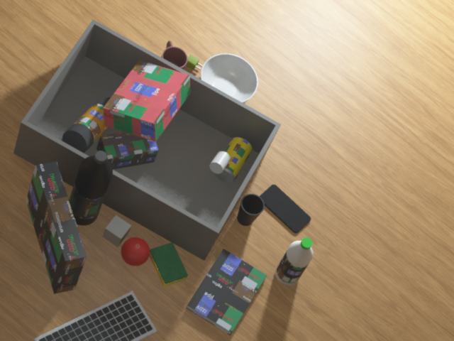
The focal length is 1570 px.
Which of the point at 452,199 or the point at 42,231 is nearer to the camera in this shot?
the point at 42,231

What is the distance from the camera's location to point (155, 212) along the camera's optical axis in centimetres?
419.1

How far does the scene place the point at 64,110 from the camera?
14.405 feet

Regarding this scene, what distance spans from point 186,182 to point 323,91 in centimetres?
54.6

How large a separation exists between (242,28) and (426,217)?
0.787 metres

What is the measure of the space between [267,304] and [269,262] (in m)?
0.127

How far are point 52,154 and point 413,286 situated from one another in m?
1.073

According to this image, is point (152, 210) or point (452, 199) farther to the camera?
point (452, 199)

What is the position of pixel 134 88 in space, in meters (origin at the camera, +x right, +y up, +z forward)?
(-0.253, 0.224, 4.278)

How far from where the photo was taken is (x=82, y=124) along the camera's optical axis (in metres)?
4.215

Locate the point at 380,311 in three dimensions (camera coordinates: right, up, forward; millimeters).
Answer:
(424, -389, 4323)

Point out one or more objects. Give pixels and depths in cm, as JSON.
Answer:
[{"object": "bottle", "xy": [87, 128], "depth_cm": 421.2}, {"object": "box", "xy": [55, 227], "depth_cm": 398.6}]

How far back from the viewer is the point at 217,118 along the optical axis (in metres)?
4.435

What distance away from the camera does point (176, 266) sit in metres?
4.213

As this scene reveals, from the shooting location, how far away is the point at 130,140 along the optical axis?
4.312 meters

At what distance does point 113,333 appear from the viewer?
13.419 feet

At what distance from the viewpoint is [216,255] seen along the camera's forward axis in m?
4.287

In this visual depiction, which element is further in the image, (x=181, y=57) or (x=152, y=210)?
(x=181, y=57)
